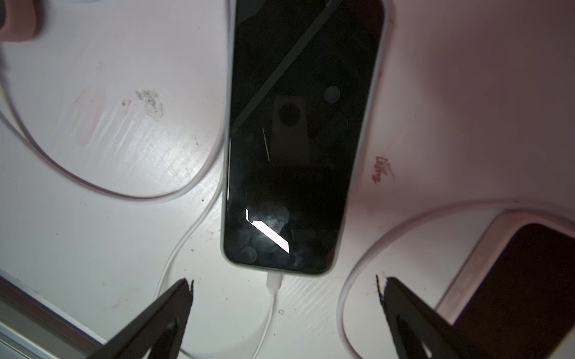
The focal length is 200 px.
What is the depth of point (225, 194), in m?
0.118
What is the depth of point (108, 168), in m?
0.126
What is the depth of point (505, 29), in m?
0.103
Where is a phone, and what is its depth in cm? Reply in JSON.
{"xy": [306, 51], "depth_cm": 9.9}
